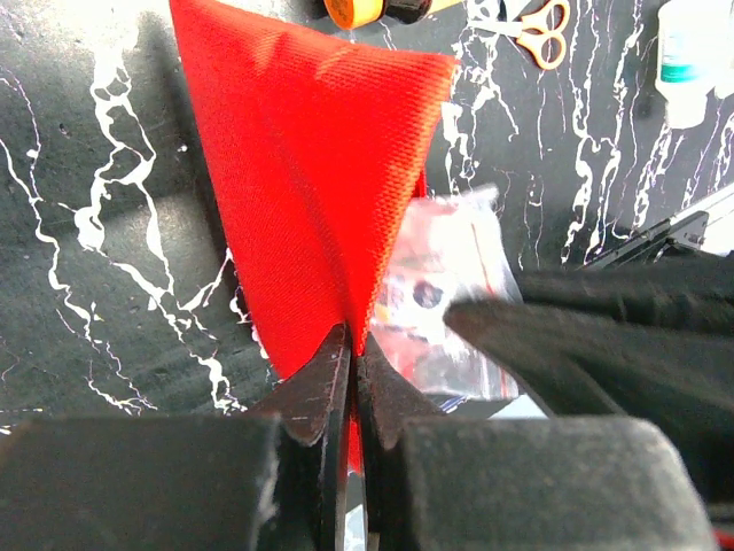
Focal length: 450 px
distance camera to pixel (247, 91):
12.9cm
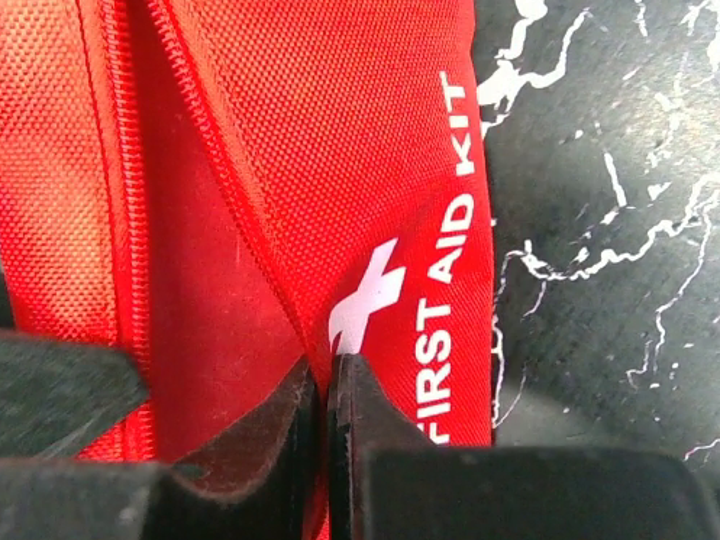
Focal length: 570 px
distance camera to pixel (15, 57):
9.8cm
